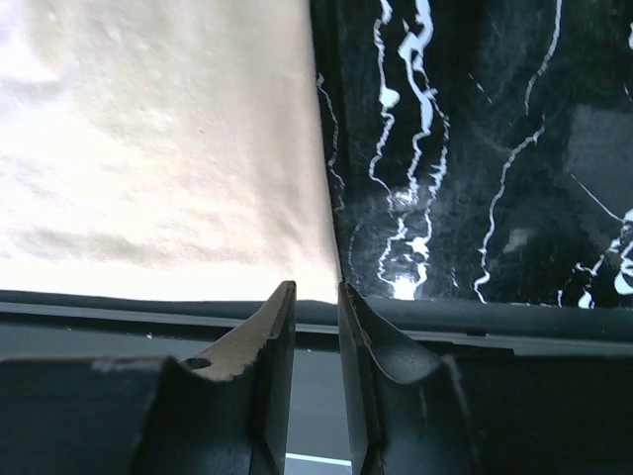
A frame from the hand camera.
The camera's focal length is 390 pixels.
How far do you reckon the spot at x=548, y=83 is from the spot at x=226, y=442?
(a) 0.10 m (b) 0.15 m
b

From the camera's point of view, which is nearer: the spot at x=469, y=305 or the spot at x=358, y=113?
(a) the spot at x=358, y=113 (b) the spot at x=469, y=305
a

Checking: how far is the spot at x=1, y=272 from the spot at x=358, y=113?
(a) 0.15 m (b) 0.24 m
b

Looking at this photo, what's the depth of the spot at x=1, y=272?
(a) 0.70 m (b) 0.24 m (c) 0.34 m (d) 0.49 m
b

I need the actual distance from the spot at x=469, y=305 to the spot at x=537, y=78, not the on-screen one.
(a) 0.05 m (b) 0.11 m
b

Quick one: depth of the spot at x=548, y=83?
(a) 0.28 m (b) 0.07 m (c) 0.14 m
c

